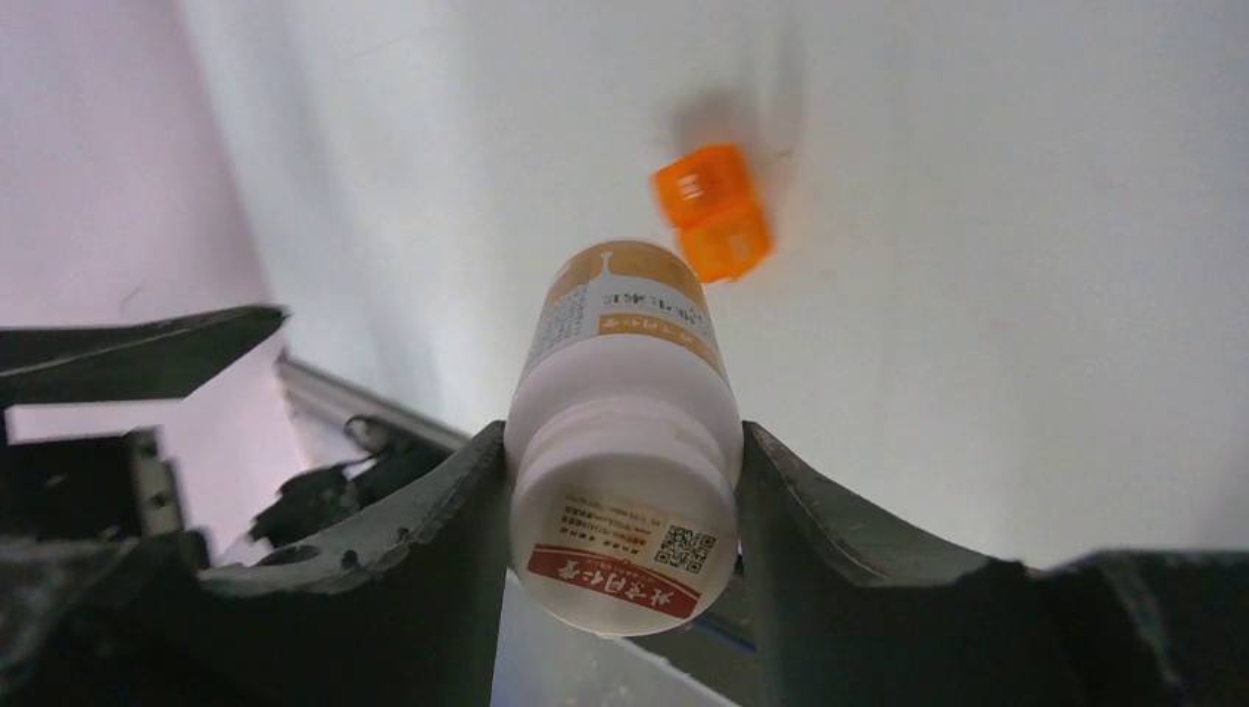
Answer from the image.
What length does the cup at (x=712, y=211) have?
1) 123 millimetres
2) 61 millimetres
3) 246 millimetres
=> 2
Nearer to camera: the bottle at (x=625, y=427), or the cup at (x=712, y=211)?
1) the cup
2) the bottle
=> 2
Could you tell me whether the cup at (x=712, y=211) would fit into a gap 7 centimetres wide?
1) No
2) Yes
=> 2
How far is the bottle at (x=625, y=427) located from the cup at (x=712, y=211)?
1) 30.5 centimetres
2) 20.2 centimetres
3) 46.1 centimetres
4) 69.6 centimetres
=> 2
